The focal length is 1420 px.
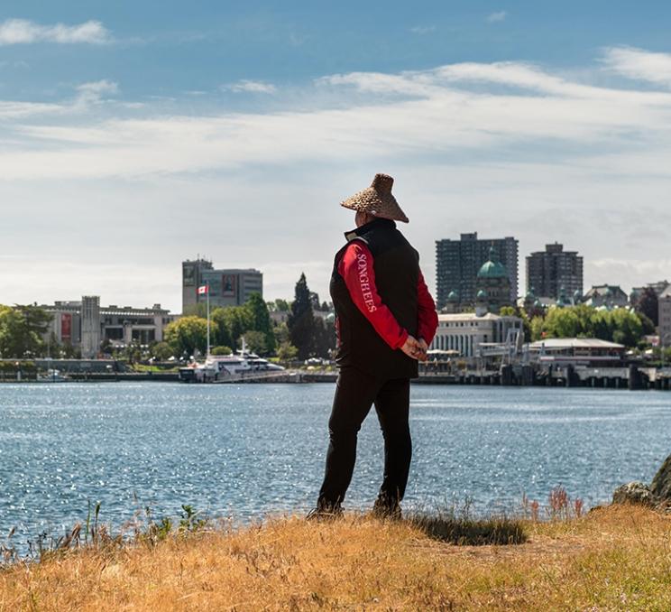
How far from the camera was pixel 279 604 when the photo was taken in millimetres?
10094

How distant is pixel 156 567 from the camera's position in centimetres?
1153

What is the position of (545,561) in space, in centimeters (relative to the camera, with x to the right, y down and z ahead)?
(172, 210, 1163)

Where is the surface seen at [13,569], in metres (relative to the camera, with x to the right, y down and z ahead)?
(-2.75, 2.25, 12.12)

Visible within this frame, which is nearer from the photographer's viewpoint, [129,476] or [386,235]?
[386,235]

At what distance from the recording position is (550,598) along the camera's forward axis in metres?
10.1

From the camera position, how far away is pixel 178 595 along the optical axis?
1034 cm

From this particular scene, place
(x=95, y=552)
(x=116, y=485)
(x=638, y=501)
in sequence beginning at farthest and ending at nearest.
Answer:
(x=116, y=485), (x=638, y=501), (x=95, y=552)

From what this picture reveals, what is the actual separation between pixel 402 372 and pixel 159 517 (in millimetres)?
15510

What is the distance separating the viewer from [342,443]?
1370cm

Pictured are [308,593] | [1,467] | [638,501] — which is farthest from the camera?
[1,467]

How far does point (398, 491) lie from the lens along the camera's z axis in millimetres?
14125

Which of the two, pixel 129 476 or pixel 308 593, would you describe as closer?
pixel 308 593

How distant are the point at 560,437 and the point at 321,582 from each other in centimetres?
6317

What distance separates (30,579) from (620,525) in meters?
6.44

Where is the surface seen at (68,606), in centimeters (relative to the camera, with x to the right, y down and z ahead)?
(-191, 215, 1016)

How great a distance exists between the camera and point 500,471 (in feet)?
156

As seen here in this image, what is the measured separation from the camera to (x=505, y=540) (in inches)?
514

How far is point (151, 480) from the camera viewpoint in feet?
134

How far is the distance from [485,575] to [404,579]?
64 cm

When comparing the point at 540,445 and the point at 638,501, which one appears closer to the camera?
the point at 638,501

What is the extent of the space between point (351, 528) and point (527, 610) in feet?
10.7

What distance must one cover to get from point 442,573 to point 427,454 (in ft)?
146
